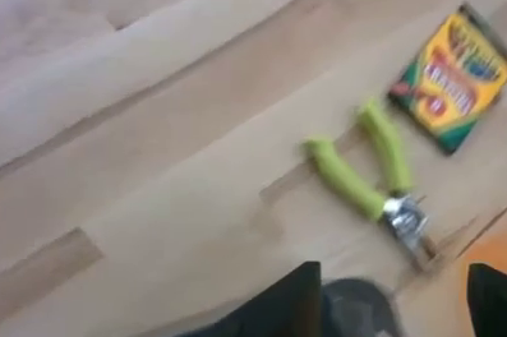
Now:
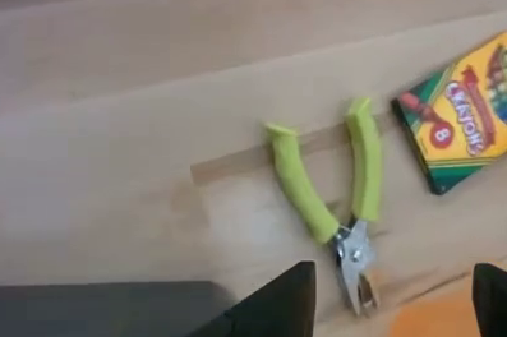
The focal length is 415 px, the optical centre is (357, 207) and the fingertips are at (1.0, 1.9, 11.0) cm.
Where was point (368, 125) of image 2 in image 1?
[379, 116]
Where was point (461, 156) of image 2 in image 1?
[457, 117]
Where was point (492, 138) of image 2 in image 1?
[475, 95]
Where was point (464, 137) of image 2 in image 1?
[453, 102]
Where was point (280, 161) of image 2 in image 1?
[326, 164]
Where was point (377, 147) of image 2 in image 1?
[392, 131]
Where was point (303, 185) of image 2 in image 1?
[349, 178]
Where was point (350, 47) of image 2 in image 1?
[343, 65]
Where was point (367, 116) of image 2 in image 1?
[375, 110]
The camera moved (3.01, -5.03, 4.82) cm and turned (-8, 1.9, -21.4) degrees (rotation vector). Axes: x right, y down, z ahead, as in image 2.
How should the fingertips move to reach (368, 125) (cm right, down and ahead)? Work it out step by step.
Match in image 1: (379, 116)
Lens distortion: small
Corrected for the turn = (379, 116) rotated by (8, -1.9, 21.4) degrees = (410, 67)
Disparity in y = 67 - 125 = -58 px
Pixels from centre = 67 - 207 = -140 px
Depth = (focal length × move down - pixels from centre × move ahead) / disparity = (415 × (-5.03) - (-140) × 4.82) / (-58) = (-2087.45 - (-674.8)) / (-58) = -1412.65 / (-58) = 24.4 cm
Right of the camera = (x - centre x) × depth / focal length = (368 - 357) × 24.4 / 415 = 0.6 cm
Down from the camera = (y - centre y) × depth / focal length = (125 - 207) × 24.4 / 415 = -4.8 cm
Offset = (right, down, depth) - fingertips = (0.6, -4.8, 24.4) - (1.0, 1.9, 11.0) = (-0.4, -6.7, 13.4) cm
Between the fingers? no
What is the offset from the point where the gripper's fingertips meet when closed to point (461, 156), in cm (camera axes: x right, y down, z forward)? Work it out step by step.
Match in image 1: (457, 117)
Lens distortion: small
Corrected for the turn = (457, 117) rotated by (8, -1.9, 21.4) degrees = (483, 99)
Disparity in y = 99 - 156 = -57 px
Pixels from centre = 99 - 207 = -108 px
Depth = (focal length × move down - pixels from centre × move ahead) / disparity = (415 × (-5.03) - (-108) × 4.82) / (-57) = (-2087.45 - (-520.56)) / (-57) = -1566.89 / (-57) = 27.5 cm
Right of the camera = (x - centre x) × depth / focal length = (461 - 357) × 27.5 / 415 = 6.9 cm
Down from the camera = (y - centre y) × depth / focal length = (156 - 207) × 27.5 / 415 = -3.4 cm
Offset = (right, down, depth) - fingertips = (6.9, -3.4, 27.5) - (1.0, 1.9, 11.0) = (5.9, -5.3, 16.5) cm
Between the fingers? no
